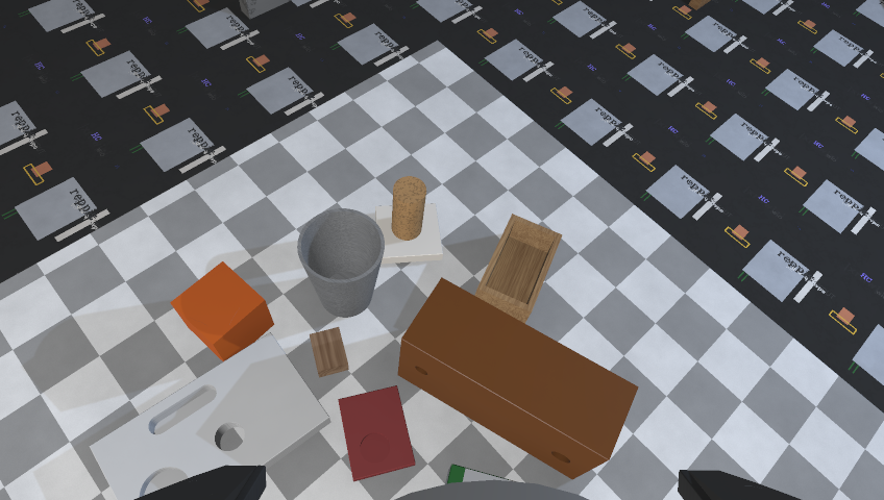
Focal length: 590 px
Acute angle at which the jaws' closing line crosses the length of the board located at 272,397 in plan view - 39 degrees
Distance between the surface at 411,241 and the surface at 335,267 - 80 millimetres
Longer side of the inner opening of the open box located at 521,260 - 82 millimetres
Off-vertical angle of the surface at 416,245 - 89 degrees
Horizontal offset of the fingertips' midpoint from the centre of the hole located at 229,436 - 167 millimetres
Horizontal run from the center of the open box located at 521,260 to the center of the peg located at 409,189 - 119 millimetres
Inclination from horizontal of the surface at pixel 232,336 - 90 degrees
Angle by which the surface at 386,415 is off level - 0 degrees
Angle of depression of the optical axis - 60 degrees
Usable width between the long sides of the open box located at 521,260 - 43 millimetres
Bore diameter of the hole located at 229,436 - 23 millimetres
